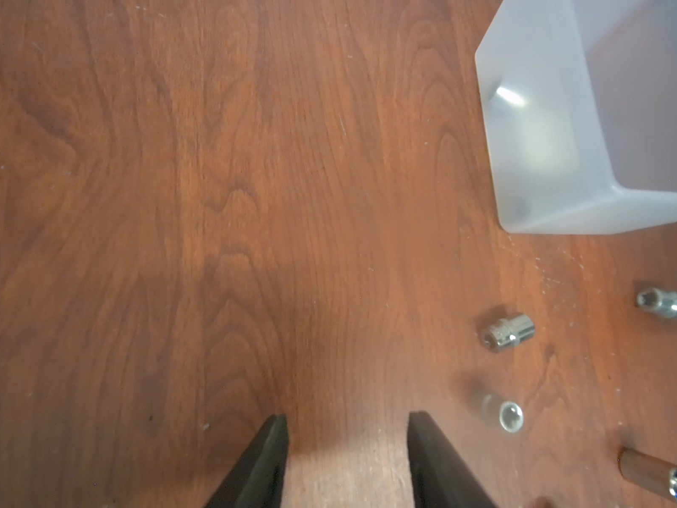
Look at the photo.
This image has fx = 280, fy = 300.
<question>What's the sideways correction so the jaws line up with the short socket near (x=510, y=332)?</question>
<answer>Probably 89 millimetres right.</answer>
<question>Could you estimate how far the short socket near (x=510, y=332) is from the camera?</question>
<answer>About 158 millimetres from the camera.</answer>
